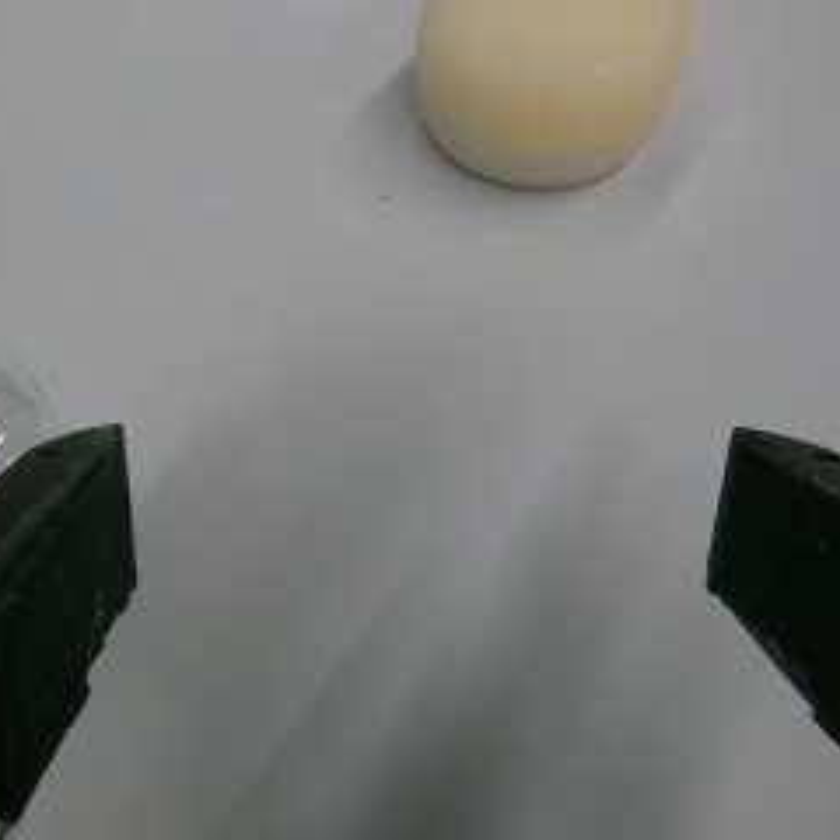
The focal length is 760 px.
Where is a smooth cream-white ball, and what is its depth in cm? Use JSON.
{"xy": [551, 75], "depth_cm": 16.8}
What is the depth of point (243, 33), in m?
0.23
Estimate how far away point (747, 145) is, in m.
0.20
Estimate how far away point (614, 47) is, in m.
0.17
